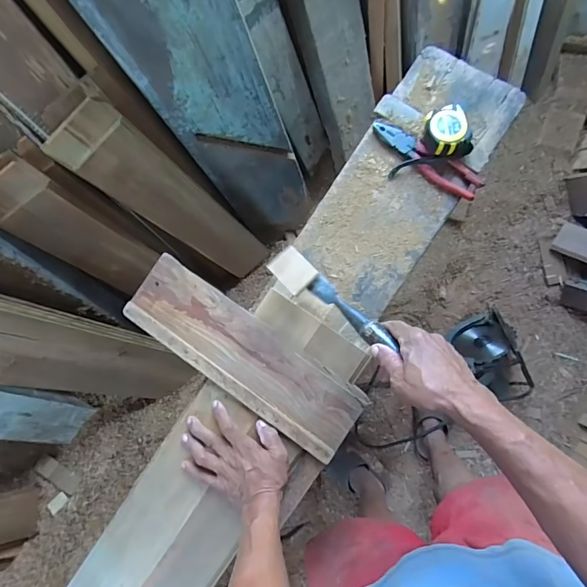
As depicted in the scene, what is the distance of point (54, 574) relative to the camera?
3.260 ft

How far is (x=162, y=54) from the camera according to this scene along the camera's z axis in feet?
1.962

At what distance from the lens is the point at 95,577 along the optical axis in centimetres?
62.4

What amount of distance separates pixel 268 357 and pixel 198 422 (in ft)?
0.491

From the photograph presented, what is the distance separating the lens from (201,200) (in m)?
0.840

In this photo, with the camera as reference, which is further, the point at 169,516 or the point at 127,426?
the point at 127,426

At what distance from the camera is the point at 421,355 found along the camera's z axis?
439 millimetres

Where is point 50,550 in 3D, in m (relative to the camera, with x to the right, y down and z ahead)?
(-0.615, 0.650, 1.004)

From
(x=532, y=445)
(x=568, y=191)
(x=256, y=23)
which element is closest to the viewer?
(x=532, y=445)

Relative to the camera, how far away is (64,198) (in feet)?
2.222

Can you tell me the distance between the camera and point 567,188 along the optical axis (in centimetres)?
108.1

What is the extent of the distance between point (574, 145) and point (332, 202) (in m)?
0.851

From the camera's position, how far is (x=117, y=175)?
68.1cm

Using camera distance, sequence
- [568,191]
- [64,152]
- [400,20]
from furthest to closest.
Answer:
[568,191]
[400,20]
[64,152]

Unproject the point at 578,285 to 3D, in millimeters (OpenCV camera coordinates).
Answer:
(788, -22, 1099)

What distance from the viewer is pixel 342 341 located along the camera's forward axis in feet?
1.989

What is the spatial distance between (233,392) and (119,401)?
662 millimetres

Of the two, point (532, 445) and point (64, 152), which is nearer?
point (532, 445)

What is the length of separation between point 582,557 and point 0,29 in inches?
33.63

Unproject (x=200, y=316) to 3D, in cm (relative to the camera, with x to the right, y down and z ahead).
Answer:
(-14.8, 3.6, 62.9)

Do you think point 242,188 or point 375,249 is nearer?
point 375,249

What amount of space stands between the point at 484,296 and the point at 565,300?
21.8cm

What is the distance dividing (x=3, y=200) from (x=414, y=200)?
65.4cm
